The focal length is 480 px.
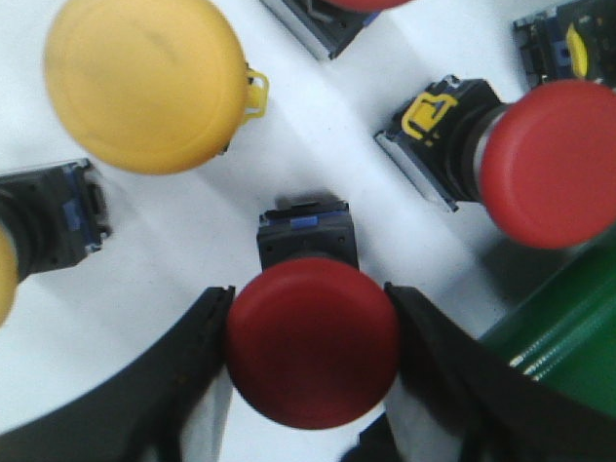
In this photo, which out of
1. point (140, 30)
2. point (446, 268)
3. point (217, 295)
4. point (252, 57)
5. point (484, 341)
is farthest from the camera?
point (446, 268)

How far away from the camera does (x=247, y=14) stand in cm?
15.8

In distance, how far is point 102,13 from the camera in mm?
86

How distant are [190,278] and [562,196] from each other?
12.5cm

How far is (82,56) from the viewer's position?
0.287 ft

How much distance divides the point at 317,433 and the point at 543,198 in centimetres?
13.9

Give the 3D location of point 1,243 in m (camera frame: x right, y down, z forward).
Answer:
(-0.062, 0.002, 0.097)

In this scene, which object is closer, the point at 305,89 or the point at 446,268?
the point at 305,89

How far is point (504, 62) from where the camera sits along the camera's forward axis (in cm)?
17.4

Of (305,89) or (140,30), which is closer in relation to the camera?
(140,30)

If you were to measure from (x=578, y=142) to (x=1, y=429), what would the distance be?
212 millimetres

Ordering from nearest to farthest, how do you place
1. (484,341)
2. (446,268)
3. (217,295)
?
1. (217,295)
2. (484,341)
3. (446,268)

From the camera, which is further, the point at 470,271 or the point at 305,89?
the point at 470,271

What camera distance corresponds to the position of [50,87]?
3.53 inches

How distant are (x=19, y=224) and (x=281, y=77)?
0.305ft

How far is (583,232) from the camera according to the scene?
109mm

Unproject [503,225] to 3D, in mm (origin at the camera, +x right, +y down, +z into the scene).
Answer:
(44, -1, 109)

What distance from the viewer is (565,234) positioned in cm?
10.9

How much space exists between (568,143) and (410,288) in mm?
48

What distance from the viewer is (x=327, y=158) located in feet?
0.570

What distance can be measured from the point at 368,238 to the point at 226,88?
0.104m

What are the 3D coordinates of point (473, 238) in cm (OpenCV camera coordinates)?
(6.5, 0.3, 18.9)

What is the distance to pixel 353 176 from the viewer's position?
177mm
